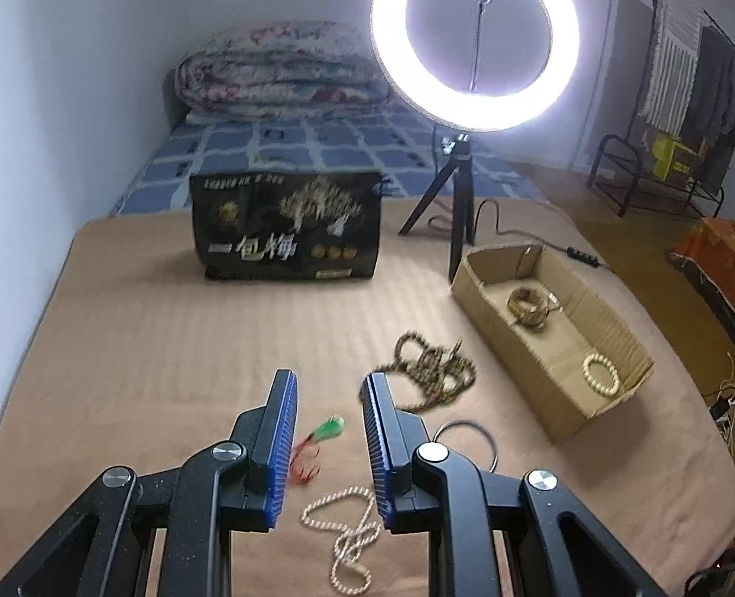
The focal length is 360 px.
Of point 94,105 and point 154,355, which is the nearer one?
point 154,355

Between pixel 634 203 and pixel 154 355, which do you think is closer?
pixel 154 355

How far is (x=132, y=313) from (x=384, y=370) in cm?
32.2

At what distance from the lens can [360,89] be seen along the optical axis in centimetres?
106.2

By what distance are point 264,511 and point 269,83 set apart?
46.52 inches

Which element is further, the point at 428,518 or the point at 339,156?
the point at 339,156

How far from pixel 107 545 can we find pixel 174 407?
319 millimetres

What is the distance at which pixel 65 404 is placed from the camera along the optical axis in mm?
284

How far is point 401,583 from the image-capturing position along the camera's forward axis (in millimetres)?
232

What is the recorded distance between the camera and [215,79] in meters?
0.89

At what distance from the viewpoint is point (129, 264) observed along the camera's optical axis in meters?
0.46

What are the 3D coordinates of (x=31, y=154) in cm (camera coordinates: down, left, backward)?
(-20.7, 47.1, -32.0)

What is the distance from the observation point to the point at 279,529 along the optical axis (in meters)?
0.25

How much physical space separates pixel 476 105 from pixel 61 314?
61.8 centimetres

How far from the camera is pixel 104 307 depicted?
0.39 meters

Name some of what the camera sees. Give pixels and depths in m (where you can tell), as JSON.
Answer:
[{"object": "thin dark ring bangle", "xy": [468, 438]}, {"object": "folded quilt", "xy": [278, 72], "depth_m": 0.948}, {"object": "red cord", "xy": [326, 430]}, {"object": "cream bead bracelet", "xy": [601, 371]}, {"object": "black printed bag", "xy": [284, 225], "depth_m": 0.438}, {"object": "small tripod", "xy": [459, 198], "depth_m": 0.478}]

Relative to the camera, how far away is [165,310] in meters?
0.41

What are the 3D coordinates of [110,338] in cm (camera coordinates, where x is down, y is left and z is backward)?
(5.1, 30.9, -36.1)
